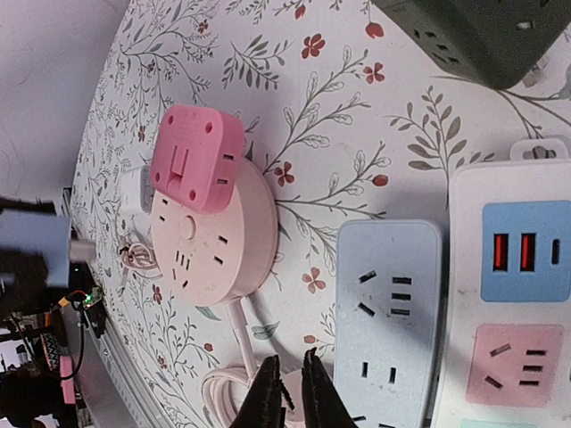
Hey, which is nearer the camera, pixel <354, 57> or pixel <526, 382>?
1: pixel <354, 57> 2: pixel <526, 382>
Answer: 2
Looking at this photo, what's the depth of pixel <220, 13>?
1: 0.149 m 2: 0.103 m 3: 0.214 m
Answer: 3
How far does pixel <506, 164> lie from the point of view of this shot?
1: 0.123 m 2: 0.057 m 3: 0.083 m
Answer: 3
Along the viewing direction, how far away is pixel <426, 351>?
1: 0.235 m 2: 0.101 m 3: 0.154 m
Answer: 2
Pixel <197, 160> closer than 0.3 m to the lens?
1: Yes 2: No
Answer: 1
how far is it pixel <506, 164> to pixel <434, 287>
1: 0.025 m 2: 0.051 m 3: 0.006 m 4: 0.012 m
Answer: 2
